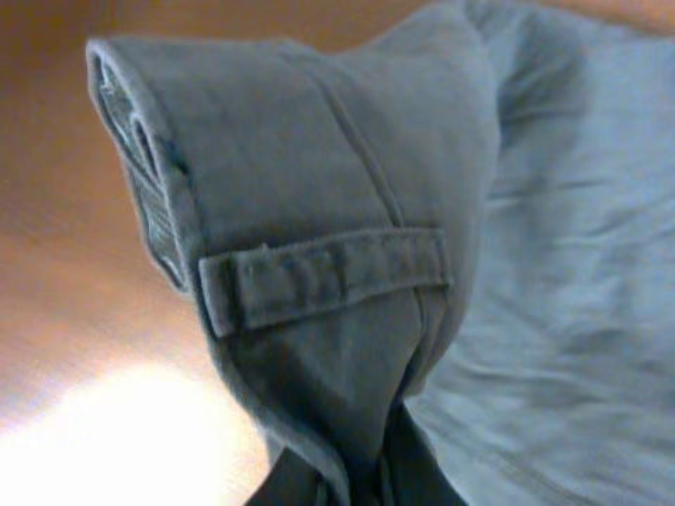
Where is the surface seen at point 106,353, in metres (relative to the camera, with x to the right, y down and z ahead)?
(-0.184, 0.080, 0.372)

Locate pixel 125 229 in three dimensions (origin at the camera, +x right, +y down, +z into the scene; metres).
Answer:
(-0.171, -0.019, 0.378)

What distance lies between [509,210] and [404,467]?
0.783 feet

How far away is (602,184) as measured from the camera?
0.26 metres

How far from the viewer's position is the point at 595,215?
26.0 centimetres

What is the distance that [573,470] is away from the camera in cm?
24.3

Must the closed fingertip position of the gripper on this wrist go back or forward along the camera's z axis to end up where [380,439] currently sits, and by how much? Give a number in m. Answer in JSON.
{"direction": "back", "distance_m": 0.019}

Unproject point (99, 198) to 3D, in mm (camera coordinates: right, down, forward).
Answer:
(-199, -45, 391)

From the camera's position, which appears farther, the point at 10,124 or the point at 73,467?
the point at 10,124

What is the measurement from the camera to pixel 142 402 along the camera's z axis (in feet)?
1.17

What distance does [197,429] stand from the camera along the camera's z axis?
1.116 feet

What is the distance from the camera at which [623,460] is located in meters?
0.24

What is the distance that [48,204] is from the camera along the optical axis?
40.7cm

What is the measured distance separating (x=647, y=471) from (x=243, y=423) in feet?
0.82

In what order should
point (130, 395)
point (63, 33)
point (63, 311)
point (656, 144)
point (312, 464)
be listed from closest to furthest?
point (312, 464)
point (656, 144)
point (130, 395)
point (63, 311)
point (63, 33)

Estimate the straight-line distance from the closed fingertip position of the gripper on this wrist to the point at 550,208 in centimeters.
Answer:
22.1

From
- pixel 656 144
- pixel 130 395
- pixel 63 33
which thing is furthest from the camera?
pixel 63 33

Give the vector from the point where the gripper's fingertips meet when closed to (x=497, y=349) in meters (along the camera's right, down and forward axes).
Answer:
(0.091, 0.023, 0.172)

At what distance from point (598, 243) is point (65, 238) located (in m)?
0.41

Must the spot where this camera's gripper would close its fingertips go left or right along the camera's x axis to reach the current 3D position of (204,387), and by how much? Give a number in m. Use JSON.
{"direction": "left", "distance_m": 0.102}

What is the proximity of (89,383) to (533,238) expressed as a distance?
13.89 inches

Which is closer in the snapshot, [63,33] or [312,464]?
[312,464]

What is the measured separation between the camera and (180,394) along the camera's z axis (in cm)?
34.8

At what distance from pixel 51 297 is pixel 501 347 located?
36.3 centimetres

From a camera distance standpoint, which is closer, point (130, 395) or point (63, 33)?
point (130, 395)

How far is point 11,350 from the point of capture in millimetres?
403

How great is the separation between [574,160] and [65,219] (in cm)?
39.8
